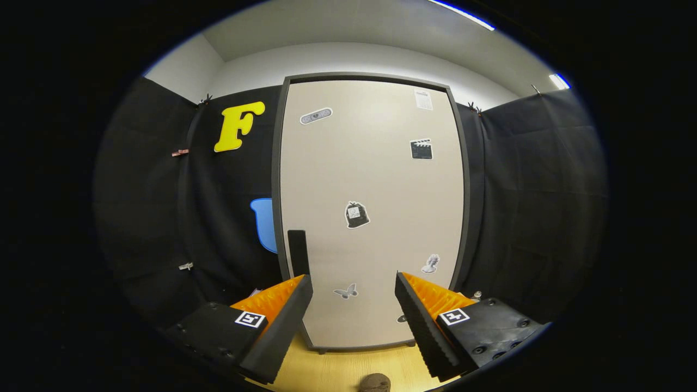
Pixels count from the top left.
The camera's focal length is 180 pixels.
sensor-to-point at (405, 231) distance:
13.3 inches
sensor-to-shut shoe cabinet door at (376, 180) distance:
12.8 inches
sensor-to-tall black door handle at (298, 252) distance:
12.6 inches
